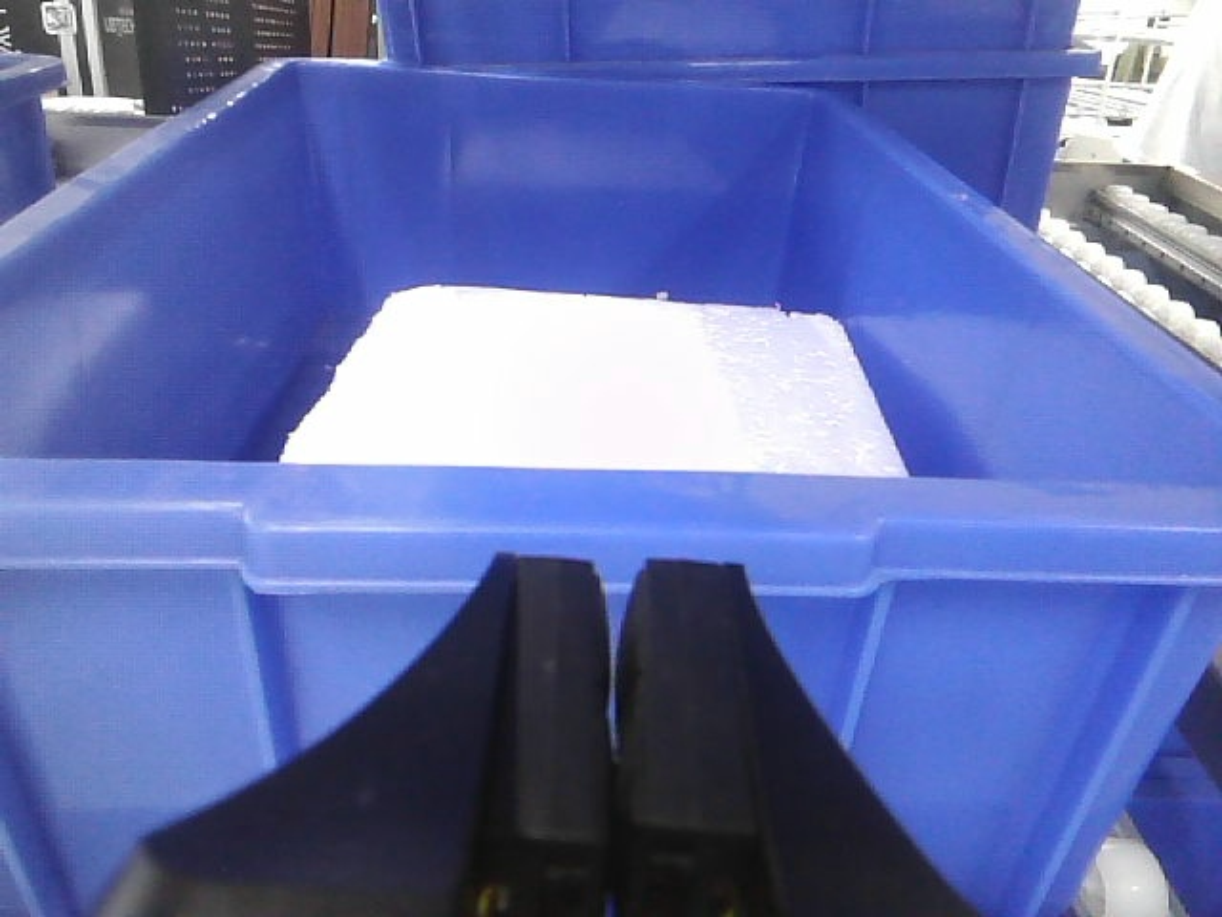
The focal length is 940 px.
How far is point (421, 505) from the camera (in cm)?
18.0
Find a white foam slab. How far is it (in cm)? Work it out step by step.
Location: (592, 381)
Endpoints: (335, 374), (869, 386)
Span in pixels = sqrt((869 - 335)**2 + (386 - 374)**2) = 534 px
Actual span ~ 24.6 cm
Distance from the camera = focal length * actual span / span in pixels = 940 * 24.6 / 534 = 43.3 cm
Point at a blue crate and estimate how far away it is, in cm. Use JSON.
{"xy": [573, 526], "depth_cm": 17.4}
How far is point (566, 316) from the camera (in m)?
0.495
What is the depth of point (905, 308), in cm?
42.3
